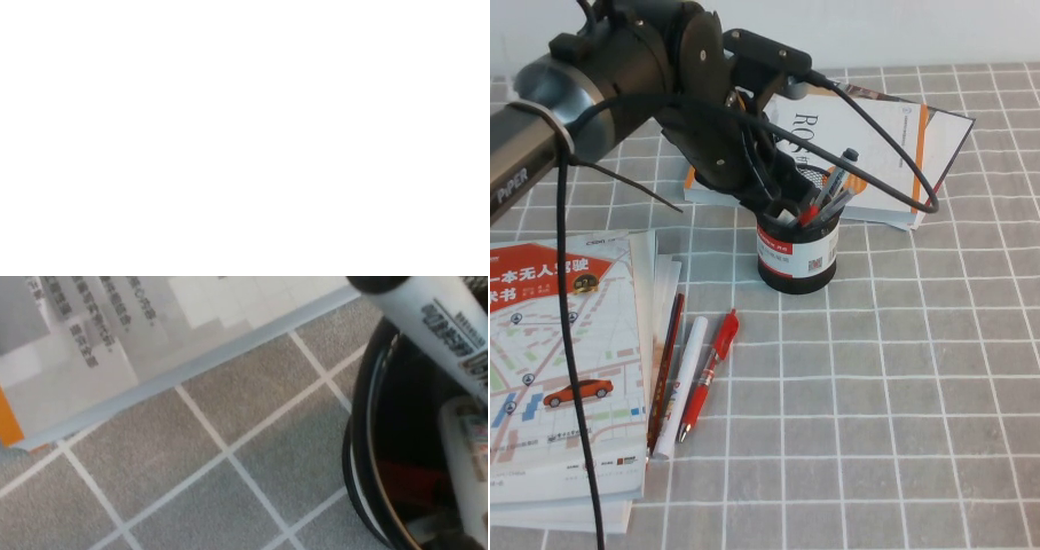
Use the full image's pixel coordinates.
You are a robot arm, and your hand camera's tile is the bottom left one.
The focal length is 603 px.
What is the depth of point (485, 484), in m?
0.145
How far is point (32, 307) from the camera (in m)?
0.214
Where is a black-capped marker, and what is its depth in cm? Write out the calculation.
Pixel: (433, 297)
Opposite edges: (410, 339), (464, 284)
Size in pixels = sqrt((464 - 410)^2 + (339 - 284)^2) = 77 px
Physical size ≈ 1.5 cm
Distance = focal length * physical size / size in pixels = 603 * 1.5 / 77 = 11.7 cm
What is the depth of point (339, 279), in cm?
21.8
